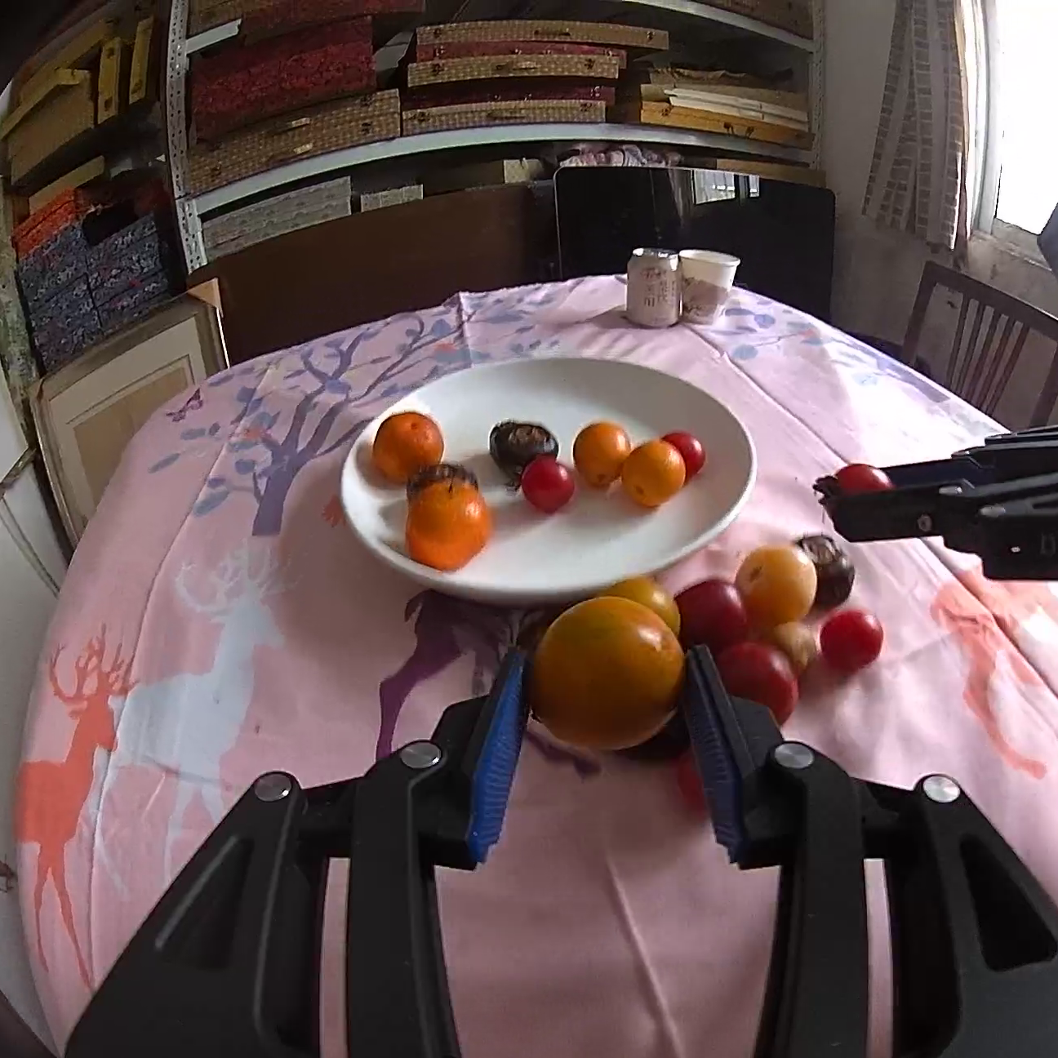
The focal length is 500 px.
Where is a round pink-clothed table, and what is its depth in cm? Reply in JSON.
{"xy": [205, 654], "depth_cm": 21.0}
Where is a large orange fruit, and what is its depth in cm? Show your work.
Position in the image: (606, 670)
Edge pixels: (531, 666), (682, 681)
Apparent span = sqrt((682 - 531)^2 + (681 - 666)^2) = 152 px
Physical span ≈ 3.5 cm
Depth = focal length * physical span / apparent span = 500 * 3.5 / 152 = 11.5 cm
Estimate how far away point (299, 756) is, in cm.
17.9
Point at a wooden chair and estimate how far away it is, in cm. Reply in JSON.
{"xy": [989, 342], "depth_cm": 70.7}
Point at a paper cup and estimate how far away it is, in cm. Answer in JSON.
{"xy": [709, 285], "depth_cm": 53.3}
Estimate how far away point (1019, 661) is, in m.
0.20
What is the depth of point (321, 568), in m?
0.27
